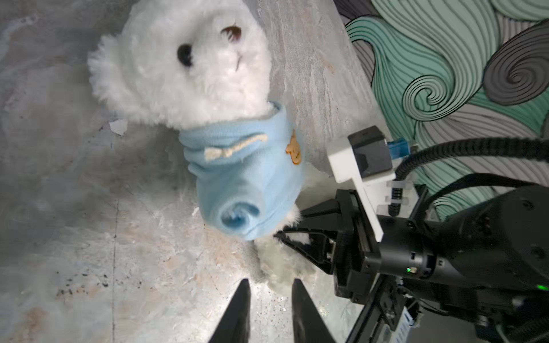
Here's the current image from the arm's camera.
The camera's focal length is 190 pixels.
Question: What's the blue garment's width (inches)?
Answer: My estimate is 3.6 inches.

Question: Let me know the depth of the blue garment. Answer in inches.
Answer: Approximately 6.1 inches.

